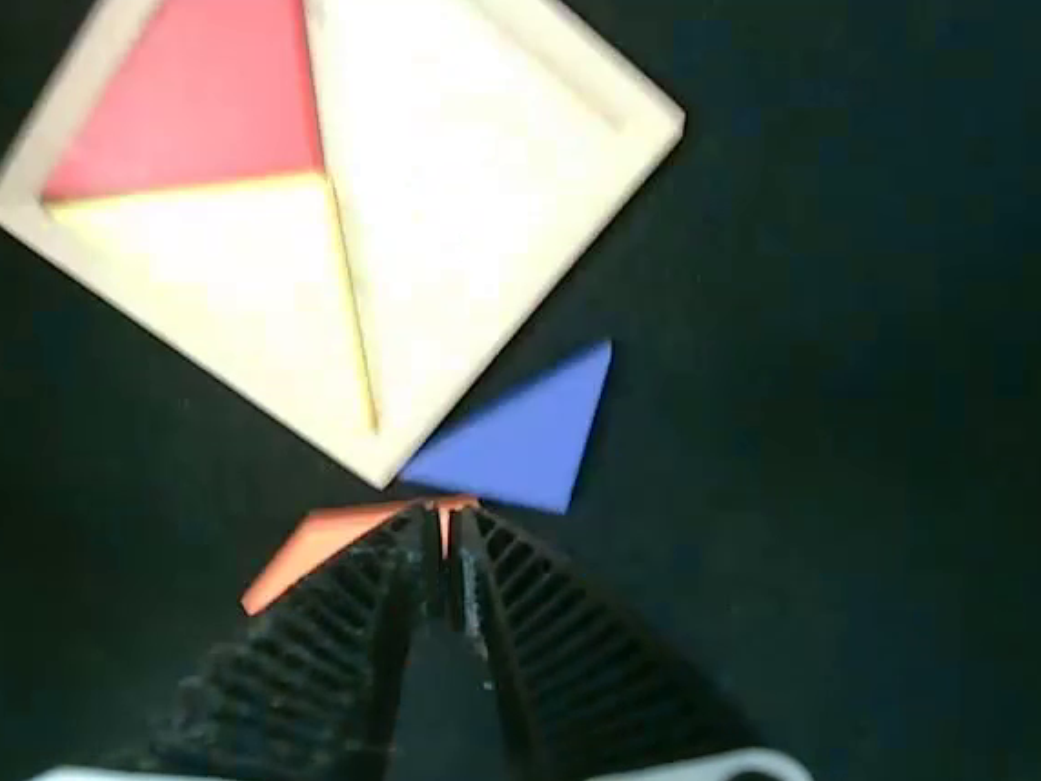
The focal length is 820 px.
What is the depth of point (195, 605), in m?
0.245
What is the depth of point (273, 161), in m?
0.201
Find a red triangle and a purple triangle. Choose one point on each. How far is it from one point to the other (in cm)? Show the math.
Red triangle: pixel (210, 101), depth ≈ 19.6 cm
Purple triangle: pixel (517, 454), depth ≈ 22.6 cm
Offset in the image plane ≈ 11.2 cm
Depth offset = 22.6 - 19.6 = 3.0 cm
Total distance = √(offset in the image plane² + depth offset²) = √(11.2² + 3.0²) = 11.6 cm
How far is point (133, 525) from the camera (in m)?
0.235
